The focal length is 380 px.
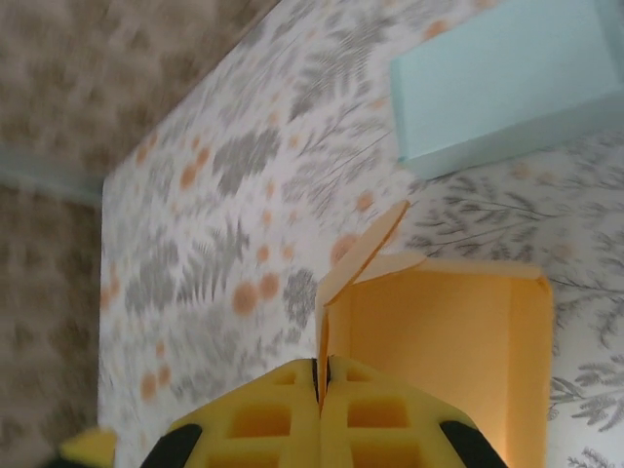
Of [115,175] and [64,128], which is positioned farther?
[115,175]

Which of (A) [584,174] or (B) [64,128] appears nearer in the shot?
(A) [584,174]

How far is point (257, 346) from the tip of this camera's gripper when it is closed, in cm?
33.6

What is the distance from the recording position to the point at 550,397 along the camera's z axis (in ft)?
0.793

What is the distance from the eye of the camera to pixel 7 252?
2.139 ft

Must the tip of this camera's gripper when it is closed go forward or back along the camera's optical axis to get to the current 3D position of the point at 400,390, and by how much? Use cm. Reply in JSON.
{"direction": "back", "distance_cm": 2.0}

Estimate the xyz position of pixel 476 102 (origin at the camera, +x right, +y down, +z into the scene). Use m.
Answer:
(0.117, -0.095, 0.274)

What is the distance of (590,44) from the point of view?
9.25 inches

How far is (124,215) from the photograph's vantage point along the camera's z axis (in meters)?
0.683

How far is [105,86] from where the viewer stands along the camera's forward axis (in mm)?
628

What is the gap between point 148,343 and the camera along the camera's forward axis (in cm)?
54.3

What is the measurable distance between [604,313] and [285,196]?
308 millimetres

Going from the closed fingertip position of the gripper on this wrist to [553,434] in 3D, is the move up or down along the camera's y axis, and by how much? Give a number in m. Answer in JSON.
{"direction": "down", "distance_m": 0.091}

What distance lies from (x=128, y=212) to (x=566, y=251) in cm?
65.8

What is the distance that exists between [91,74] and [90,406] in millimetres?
553

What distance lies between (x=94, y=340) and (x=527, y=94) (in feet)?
2.516

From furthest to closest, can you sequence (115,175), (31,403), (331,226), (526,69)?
1. (115,175)
2. (31,403)
3. (331,226)
4. (526,69)

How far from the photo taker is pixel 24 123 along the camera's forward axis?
65.5cm

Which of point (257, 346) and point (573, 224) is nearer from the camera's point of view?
point (573, 224)

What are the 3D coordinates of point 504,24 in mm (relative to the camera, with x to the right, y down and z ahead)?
(138, -151, 273)

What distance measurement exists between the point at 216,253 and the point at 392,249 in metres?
0.249

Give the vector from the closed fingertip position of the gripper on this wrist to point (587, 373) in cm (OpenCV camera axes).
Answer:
(16.8, 5.2, 14.1)

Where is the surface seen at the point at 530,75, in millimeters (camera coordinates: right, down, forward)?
(145, -106, 253)

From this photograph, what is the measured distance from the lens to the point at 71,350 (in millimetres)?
662

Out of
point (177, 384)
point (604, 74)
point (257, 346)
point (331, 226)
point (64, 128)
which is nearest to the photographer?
point (604, 74)

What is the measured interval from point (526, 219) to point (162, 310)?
47.1cm

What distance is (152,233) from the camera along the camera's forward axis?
1.991 ft
